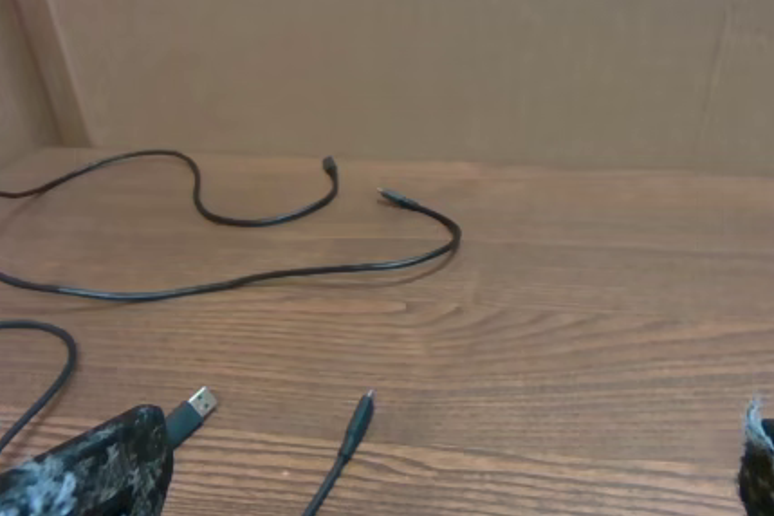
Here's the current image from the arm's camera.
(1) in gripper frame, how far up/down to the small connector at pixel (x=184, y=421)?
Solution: The gripper should go 0.151 m down.
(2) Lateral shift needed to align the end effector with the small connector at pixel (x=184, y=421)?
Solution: Maybe 0.148 m to the left.
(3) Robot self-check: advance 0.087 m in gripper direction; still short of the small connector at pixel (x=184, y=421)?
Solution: yes
